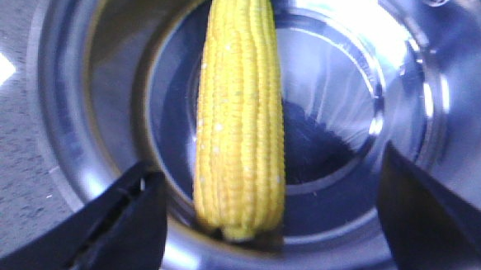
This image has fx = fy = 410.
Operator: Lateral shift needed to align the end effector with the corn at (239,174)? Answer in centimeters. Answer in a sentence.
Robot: Compared with the fingertips, the corn at (239,174) sits off to the side by 1.4 cm to the left.
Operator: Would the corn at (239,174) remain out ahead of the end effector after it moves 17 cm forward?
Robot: No
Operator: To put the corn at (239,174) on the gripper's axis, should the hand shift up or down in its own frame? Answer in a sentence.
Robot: To aim directly at the corn at (239,174), the end effector must shift, in its own frame, down.
